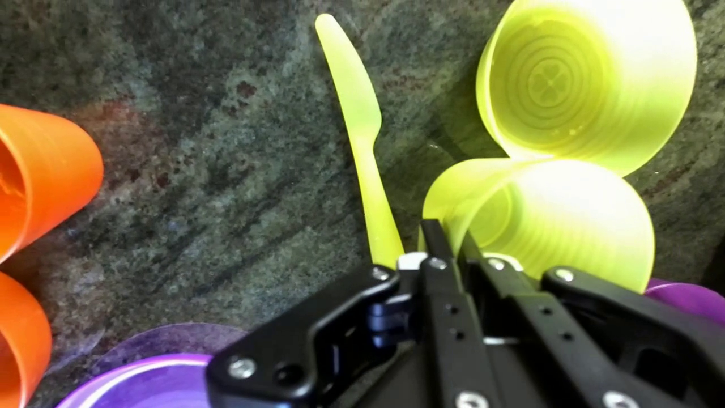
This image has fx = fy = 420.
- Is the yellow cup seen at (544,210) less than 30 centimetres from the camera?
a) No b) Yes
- b) Yes
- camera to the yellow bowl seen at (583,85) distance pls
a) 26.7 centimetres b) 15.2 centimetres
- a) 26.7 centimetres
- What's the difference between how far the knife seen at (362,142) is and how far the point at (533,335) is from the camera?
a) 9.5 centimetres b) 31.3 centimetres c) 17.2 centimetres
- c) 17.2 centimetres
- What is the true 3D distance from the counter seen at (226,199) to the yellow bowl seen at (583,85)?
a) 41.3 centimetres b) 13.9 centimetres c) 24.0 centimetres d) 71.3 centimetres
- c) 24.0 centimetres
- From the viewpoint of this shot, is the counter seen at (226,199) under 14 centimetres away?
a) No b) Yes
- a) No
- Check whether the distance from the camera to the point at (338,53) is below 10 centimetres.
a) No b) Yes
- a) No
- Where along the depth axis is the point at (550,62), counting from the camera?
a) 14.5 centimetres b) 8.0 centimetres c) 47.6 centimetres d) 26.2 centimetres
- d) 26.2 centimetres
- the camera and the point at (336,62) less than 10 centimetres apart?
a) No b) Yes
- a) No
